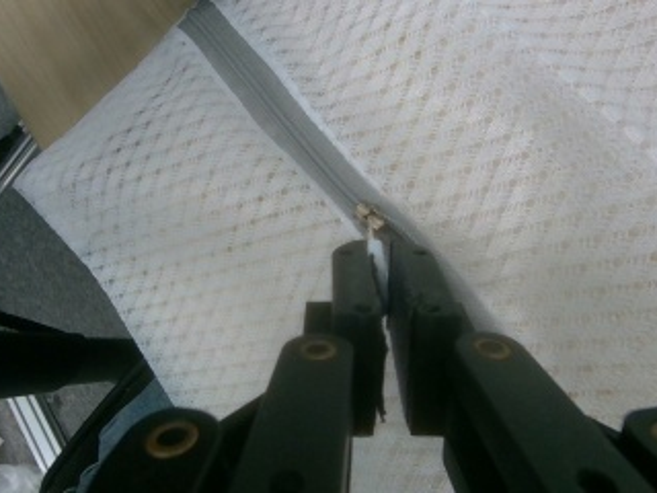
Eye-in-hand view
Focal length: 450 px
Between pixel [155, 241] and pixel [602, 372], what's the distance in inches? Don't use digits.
six inches
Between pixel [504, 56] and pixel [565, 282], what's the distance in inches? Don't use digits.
three inches
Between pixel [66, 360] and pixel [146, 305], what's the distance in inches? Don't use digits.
nine inches
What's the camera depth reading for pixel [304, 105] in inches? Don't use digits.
six inches
